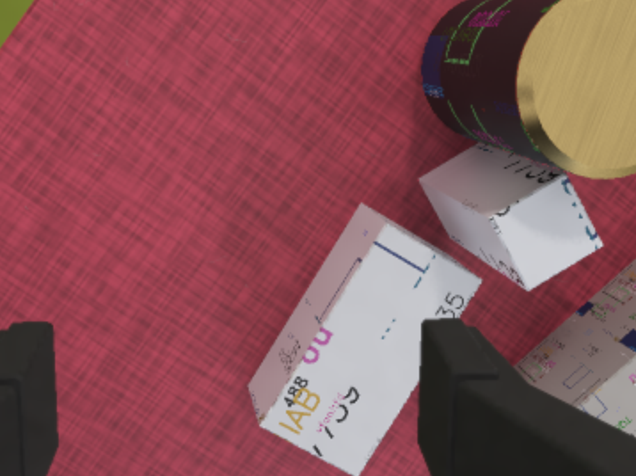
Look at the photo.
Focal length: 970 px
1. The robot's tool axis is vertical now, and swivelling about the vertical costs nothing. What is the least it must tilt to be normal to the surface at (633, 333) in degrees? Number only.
90
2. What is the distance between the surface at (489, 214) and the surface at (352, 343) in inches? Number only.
3.4
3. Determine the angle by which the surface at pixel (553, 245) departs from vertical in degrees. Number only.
90
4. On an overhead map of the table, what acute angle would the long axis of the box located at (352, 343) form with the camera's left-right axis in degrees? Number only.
58
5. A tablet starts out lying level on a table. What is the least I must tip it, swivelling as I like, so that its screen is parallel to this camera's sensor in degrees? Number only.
16
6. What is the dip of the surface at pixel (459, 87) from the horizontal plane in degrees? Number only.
90
